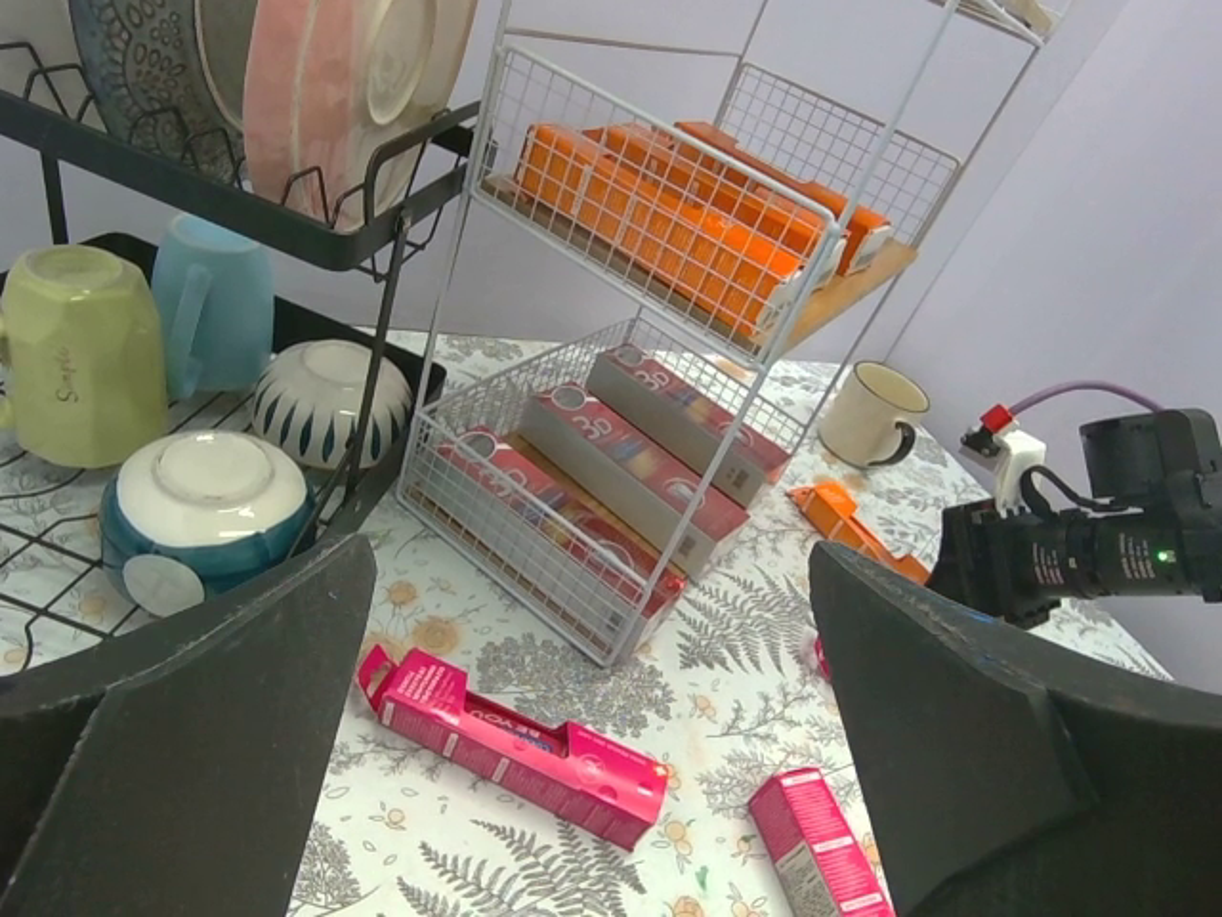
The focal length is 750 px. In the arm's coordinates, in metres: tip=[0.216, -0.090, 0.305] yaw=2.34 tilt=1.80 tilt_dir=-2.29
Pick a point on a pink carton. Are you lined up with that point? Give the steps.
Pink carton: at (829, 879)
Where the gripper would land if lowered straight down: below the image
Offset right in the image ≈ 0.219 m
Offset up in the image ≈ 0.077 m
Image right, in the arm's axes = (cos(yaw), sin(yaw)) = (cos(2.34), sin(2.34)) = (-0.696, 0.718)
Image up, in the arm's axes = (-sin(yaw), cos(yaw)) = (-0.718, -0.696)
Move = offset right · image right + offset up · image up = 0.219 · (-0.696, 0.718) + 0.077 · (-0.718, -0.696) = (-0.208, 0.104) m
Goal = tip + move = (0.216, -0.090) + (-0.208, 0.104) = (0.008, 0.014) m
Distance to move = √((-0.208)² + 0.104²) = 0.233 m
Lined up (within 0.02 m)? 0.233 ≥ 0.02, so no
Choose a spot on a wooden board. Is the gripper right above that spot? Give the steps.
Wooden board: at (842, 295)
Where the gripper would land if lowered straight down: below the image
Offset right in the image ≈ 0.163 m
Offset up in the image ≈ 0.305 m
Image right, in the arm's axes = (cos(yaw), sin(yaw)) = (cos(2.34), sin(2.34)) = (-0.696, 0.718)
Image up, in the arm's axes = (-sin(yaw), cos(yaw)) = (-0.718, -0.696)
Move = offset right · image right + offset up · image up = 0.163 · (-0.696, 0.718) + 0.305 · (-0.718, -0.696) = (-0.332, -0.095) m
Goal = tip + move = (0.216, -0.090) + (-0.332, -0.095) = (-0.116, -0.185) m
Distance to move = √((-0.332)² + (-0.095)²) = 0.345 m
Lined up (within 0.02 m)? 0.345 ≥ 0.02, so no
